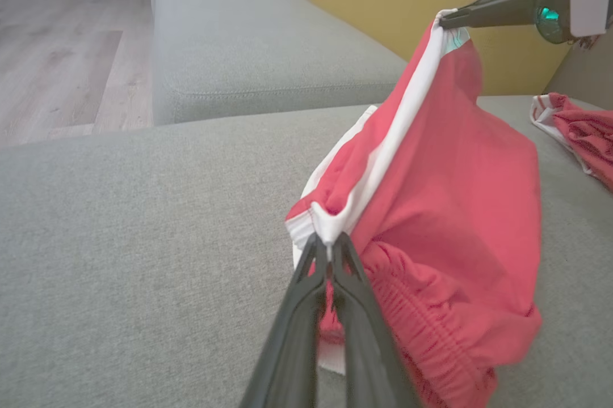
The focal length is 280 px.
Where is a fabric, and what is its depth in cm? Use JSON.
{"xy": [255, 57], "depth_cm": 50.8}
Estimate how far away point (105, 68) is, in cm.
125.6
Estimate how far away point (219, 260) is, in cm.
17.8
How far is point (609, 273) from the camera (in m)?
0.21
